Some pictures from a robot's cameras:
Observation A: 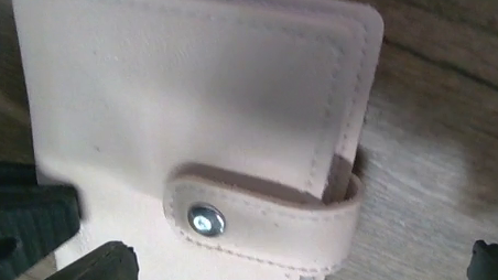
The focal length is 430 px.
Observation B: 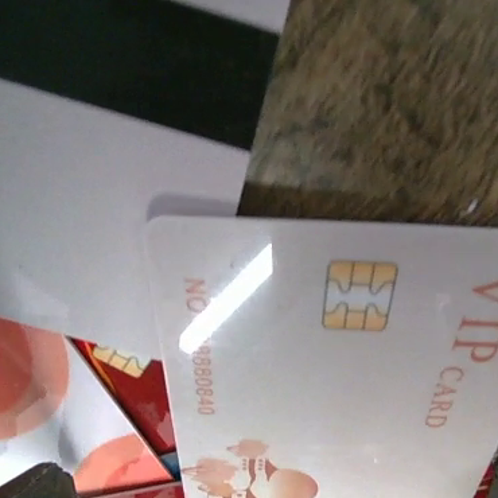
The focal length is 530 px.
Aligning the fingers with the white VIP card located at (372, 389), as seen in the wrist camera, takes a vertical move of 3 cm up.
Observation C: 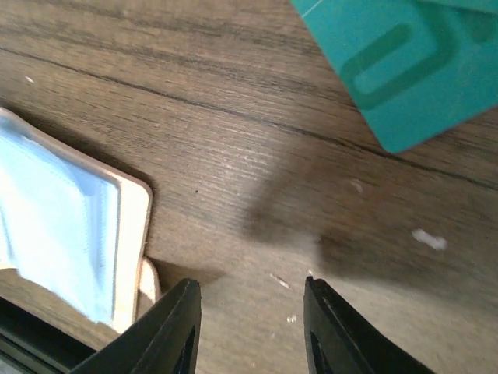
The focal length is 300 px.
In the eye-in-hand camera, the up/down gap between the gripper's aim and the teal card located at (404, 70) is 7 cm up.
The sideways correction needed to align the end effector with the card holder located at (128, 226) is 5 cm to the left.
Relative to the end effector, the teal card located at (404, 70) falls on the right.
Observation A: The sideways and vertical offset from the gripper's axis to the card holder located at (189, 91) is 2 cm to the left and 4 cm up.
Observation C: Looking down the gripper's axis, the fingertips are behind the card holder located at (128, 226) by 4 cm.
